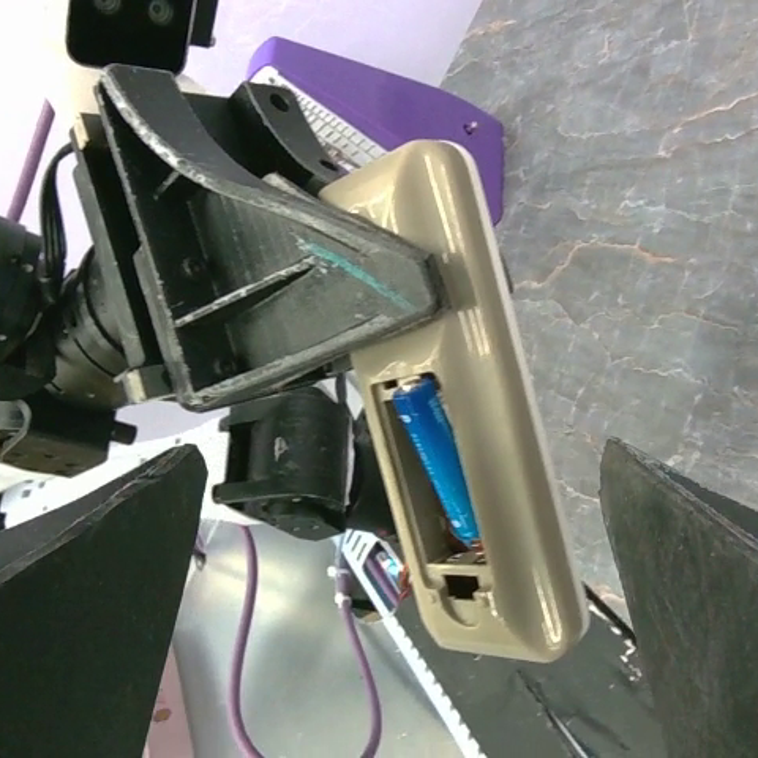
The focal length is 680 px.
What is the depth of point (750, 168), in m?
0.37
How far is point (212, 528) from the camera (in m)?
0.76
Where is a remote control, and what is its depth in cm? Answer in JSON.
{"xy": [482, 363], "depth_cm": 16.0}
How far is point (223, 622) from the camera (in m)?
0.69
